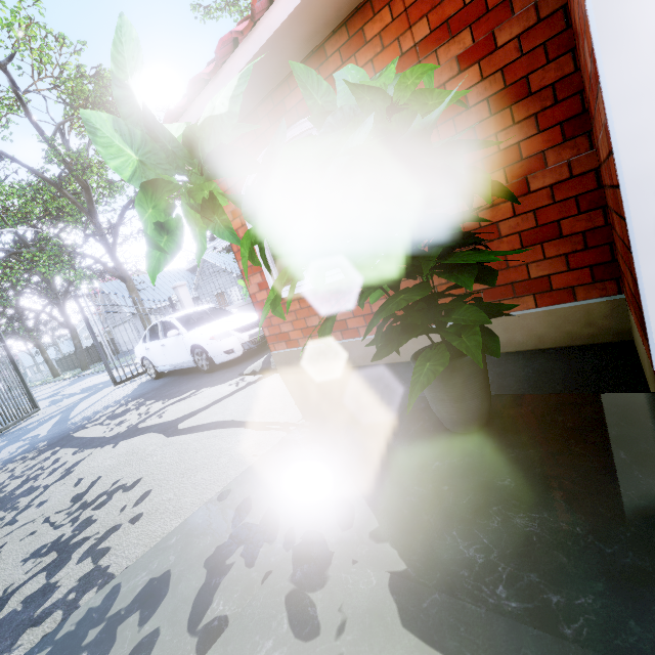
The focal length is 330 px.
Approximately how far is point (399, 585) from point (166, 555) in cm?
126

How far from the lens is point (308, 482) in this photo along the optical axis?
1.73 m

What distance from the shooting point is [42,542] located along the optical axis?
235 centimetres

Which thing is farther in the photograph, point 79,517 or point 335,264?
point 335,264

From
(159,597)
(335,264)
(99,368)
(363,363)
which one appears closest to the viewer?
(159,597)

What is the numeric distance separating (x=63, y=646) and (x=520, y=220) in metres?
3.45

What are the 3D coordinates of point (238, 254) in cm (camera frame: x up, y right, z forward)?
(101, -123, 454)

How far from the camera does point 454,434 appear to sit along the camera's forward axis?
53.8 inches

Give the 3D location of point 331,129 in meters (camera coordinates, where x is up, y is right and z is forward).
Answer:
(0.76, 0.01, 1.26)

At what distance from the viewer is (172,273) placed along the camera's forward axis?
106 ft

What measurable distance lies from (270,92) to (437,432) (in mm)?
3698

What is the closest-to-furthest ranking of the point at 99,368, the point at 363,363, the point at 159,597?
the point at 159,597
the point at 363,363
the point at 99,368

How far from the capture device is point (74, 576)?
1.86 metres

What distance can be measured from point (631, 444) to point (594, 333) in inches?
72.2

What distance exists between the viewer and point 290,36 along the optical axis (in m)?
2.77

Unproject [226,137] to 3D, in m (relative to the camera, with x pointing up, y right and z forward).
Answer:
(0.87, -0.46, 1.51)

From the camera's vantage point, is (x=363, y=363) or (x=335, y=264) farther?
(x=335, y=264)

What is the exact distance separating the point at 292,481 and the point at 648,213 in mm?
1768

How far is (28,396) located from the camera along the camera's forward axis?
998 cm

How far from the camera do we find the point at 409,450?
1361 millimetres

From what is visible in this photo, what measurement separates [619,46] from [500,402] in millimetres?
1264

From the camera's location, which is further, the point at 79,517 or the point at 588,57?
the point at 79,517

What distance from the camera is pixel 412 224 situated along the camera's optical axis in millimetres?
1532
